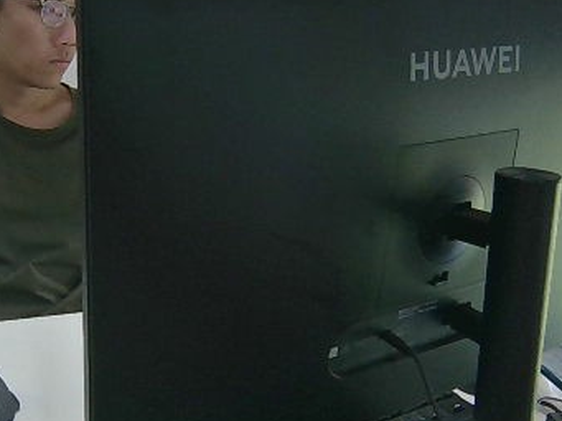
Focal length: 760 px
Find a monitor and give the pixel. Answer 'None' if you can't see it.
368,217
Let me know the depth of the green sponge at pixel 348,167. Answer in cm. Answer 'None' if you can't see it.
None
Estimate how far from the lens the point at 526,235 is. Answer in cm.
49.1 cm.
